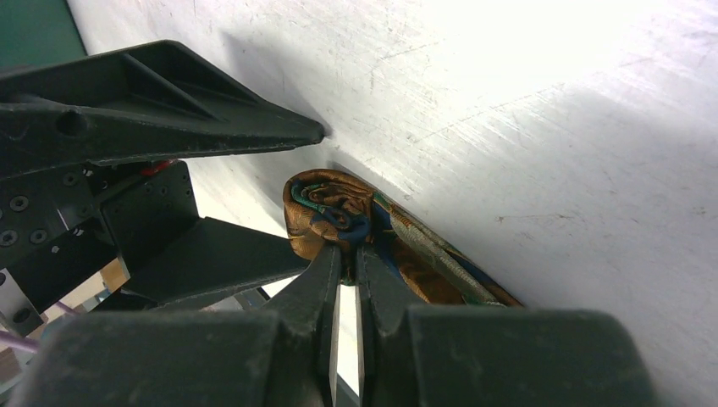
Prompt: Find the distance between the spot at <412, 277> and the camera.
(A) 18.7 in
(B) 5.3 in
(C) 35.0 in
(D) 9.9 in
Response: (B) 5.3 in

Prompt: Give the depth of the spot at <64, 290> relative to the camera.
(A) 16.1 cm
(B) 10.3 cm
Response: (A) 16.1 cm

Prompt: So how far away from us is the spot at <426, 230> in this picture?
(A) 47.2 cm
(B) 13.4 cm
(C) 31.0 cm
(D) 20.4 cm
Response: (B) 13.4 cm

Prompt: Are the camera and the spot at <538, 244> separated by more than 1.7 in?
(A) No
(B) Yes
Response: (B) Yes

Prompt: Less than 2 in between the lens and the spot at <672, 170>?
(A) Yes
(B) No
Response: (B) No

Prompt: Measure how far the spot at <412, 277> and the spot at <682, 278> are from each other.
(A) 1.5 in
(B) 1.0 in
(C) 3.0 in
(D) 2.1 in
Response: (C) 3.0 in

